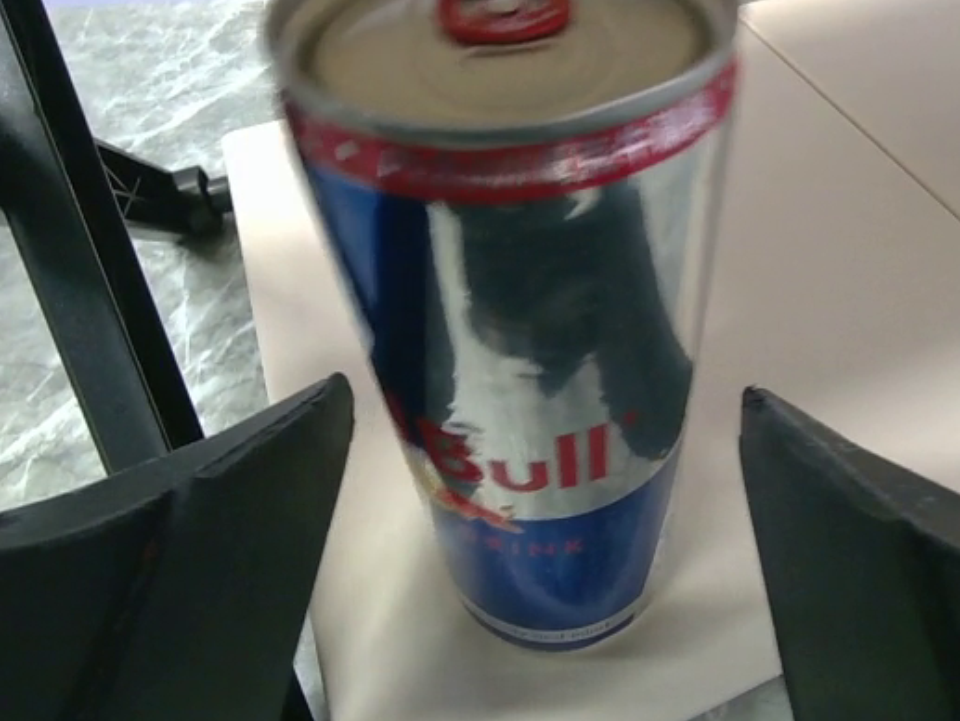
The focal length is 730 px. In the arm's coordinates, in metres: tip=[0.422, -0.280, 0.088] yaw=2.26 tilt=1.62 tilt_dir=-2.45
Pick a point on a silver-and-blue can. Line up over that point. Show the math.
Silver-and-blue can: pixel (528, 251)
Spot straight below the gripper: (549, 507)
Error right in the picture ≈ 0.002 m
Error up in the picture ≈ -0.033 m (as if seen from straight overhead; perspective puts the point's pixel above the landing spot)
Picture right, in the arm's axes = (cos(yaw), sin(yaw)) = (cos(2.26), sin(2.26)) = (-0.636, 0.772)
Picture up, in the arm's axes = (-sin(yaw), cos(yaw)) = (-0.772, -0.636)
Move = error right × picture right + error up × picture up = 0.002 × (-0.636, 0.772) + (-0.033) × (-0.772, -0.636) = (0.024, 0.023) m
Target = tip + move = (0.422, -0.280) + (0.024, 0.023) = (0.446, -0.257) m
Distance to move = √(0.024² + 0.023²) = 0.033 m
Lined up already (within 0.02 m)? 0.033 ≥ 0.02, so no
